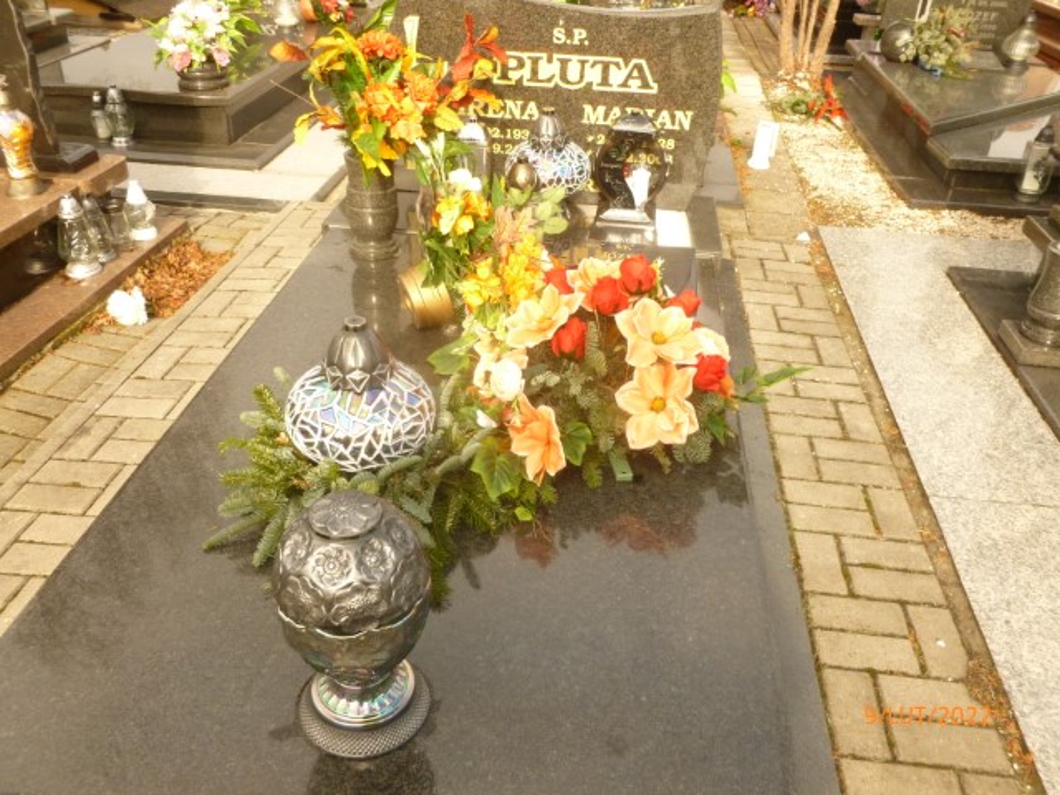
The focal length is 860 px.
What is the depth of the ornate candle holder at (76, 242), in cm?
295.4
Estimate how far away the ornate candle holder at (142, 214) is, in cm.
324.9
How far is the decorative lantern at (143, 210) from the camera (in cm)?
324.9
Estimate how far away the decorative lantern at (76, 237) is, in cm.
295.4
